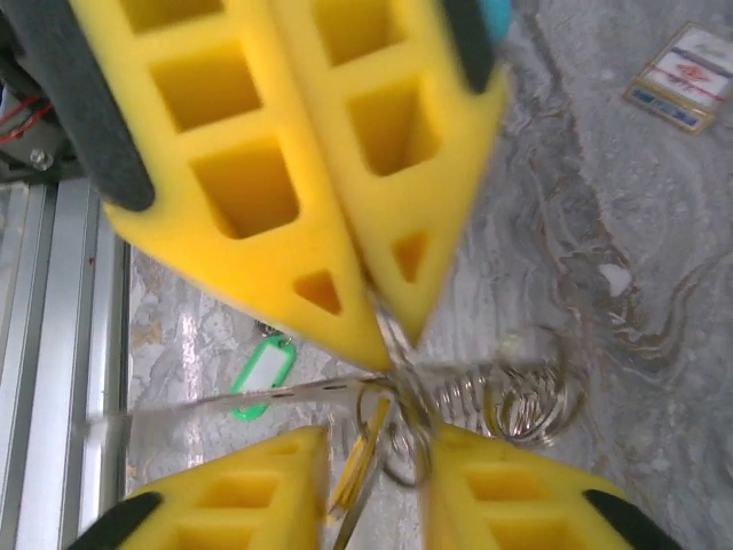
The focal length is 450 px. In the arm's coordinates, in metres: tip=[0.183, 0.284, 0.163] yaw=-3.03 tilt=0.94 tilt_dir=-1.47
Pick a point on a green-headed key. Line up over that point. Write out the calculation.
Green-headed key: at (257, 371)
Where the gripper would land: (368, 486)
Offset right in the image ≈ -0.060 m
Offset up in the image ≈ 0.057 m
Image right, in the arm's axes = (cos(yaw), sin(yaw)) = (cos(-3.03), sin(-3.03)) = (-0.994, -0.111)
Image up, in the arm's axes = (-sin(yaw), cos(yaw)) = (0.111, -0.994)
Move = offset right × image right + offset up × image up = -0.060 × (-0.994, -0.111) + 0.057 × (0.111, -0.994) = (0.066, -0.050) m
Goal = tip + move = (0.183, 0.284) + (0.066, -0.050) = (0.249, 0.234) m
Length of the move = √(0.066² + (-0.050)²) = 0.083 m
Lined up before the move (within 0.02 m)? 0.083 ≥ 0.02, so no
